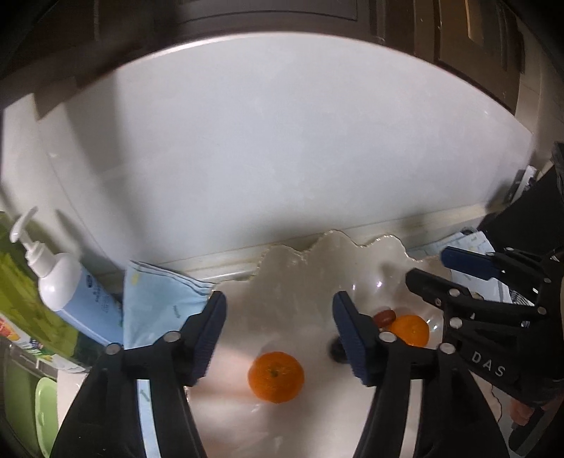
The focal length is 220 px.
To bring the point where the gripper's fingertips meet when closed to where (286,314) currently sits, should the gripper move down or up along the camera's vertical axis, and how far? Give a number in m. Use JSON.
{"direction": "down", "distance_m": 0.038}

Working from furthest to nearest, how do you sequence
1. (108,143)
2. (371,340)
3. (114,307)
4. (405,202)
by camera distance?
(405,202) → (114,307) → (108,143) → (371,340)

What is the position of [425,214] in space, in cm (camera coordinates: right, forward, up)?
(20.0, 24.8, 3.5)

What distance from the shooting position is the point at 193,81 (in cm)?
10.0

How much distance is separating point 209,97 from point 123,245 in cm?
16.0

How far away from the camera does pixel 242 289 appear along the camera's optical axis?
0.601ft

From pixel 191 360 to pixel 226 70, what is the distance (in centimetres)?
15.4

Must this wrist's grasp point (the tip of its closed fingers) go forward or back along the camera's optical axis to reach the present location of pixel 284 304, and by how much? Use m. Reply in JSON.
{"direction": "forward", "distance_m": 0.072}

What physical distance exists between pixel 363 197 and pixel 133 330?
0.286 metres

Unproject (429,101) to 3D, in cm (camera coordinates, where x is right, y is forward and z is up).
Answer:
(13.7, 13.1, 12.6)

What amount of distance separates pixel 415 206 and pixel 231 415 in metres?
0.299

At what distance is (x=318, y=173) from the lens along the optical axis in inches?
6.81

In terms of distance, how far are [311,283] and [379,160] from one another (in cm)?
13.5

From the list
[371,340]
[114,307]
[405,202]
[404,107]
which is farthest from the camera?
[405,202]

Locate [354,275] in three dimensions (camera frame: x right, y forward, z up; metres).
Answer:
(0.077, 0.212, -0.037)

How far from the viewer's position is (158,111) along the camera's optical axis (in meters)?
0.106

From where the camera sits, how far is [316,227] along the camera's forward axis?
0.721ft

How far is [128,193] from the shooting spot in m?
0.141

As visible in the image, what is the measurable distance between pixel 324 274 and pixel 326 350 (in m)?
0.076

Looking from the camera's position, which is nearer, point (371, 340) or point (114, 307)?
point (371, 340)

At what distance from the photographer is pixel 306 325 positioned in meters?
0.205

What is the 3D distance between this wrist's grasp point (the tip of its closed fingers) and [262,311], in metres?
0.072

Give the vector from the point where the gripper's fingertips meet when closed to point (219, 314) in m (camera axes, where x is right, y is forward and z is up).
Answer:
(-0.030, -0.029, -0.003)

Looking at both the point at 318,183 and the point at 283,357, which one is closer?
the point at 283,357

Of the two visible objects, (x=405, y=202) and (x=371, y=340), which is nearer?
(x=371, y=340)

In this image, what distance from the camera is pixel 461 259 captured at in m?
0.128

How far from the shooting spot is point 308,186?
0.594 ft
